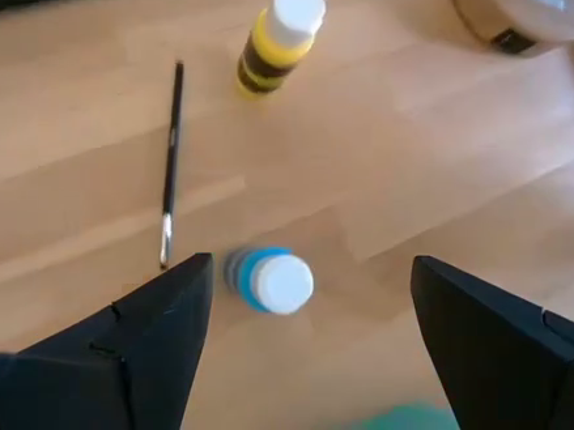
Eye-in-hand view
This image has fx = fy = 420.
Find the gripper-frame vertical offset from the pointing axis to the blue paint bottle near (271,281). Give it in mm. 46 millimeters down
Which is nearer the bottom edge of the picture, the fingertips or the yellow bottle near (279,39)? the fingertips
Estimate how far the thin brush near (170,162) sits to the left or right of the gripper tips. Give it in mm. 78 millimeters left
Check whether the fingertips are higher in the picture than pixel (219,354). yes
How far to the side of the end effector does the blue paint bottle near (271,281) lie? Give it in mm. 11 millimeters left
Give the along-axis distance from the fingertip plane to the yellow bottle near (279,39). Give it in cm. 14.0 centimeters
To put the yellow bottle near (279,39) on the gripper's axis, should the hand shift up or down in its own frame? up
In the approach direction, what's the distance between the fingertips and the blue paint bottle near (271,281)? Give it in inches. 2.8 inches
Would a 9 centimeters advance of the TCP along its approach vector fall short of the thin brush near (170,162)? yes
